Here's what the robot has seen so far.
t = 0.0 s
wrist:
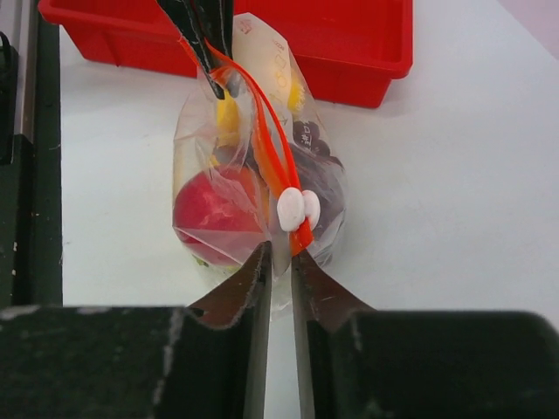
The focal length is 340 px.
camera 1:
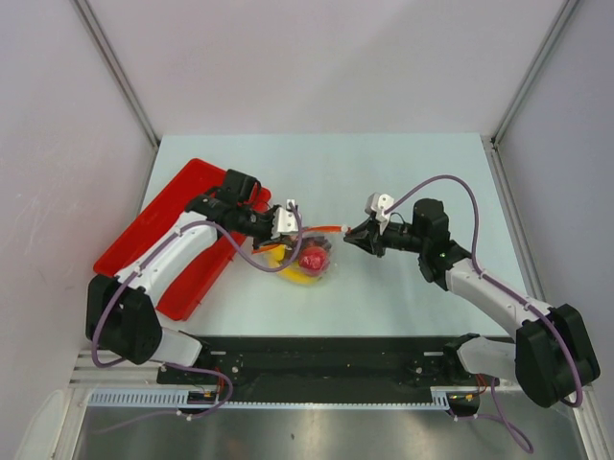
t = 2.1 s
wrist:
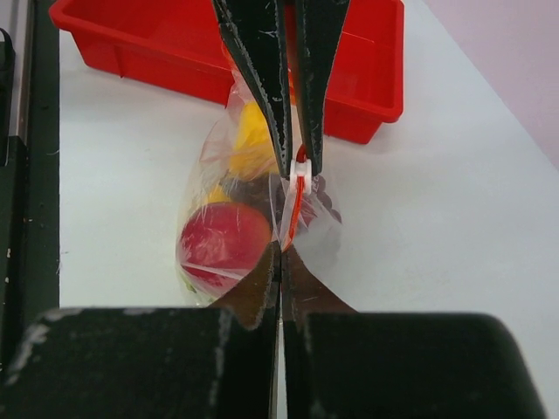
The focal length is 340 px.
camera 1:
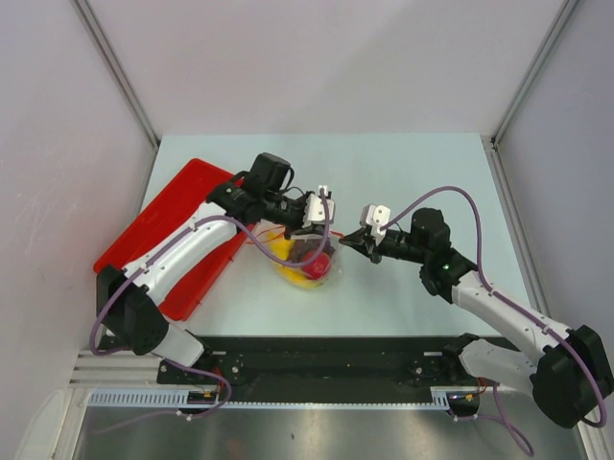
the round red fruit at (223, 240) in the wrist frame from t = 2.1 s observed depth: 0.270m.
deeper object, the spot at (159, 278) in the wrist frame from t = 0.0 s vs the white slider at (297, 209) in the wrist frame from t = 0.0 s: The spot at (159, 278) in the wrist frame from t = 0.0 s.
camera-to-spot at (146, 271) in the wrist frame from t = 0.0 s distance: 0.331m.
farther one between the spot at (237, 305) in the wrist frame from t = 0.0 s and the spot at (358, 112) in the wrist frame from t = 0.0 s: The spot at (358, 112) in the wrist frame from t = 0.0 s.
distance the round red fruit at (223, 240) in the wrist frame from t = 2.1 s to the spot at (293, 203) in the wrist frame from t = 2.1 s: 0.113m.
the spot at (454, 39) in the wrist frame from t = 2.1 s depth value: 0.655m.
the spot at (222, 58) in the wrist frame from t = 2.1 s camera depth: 0.512m.
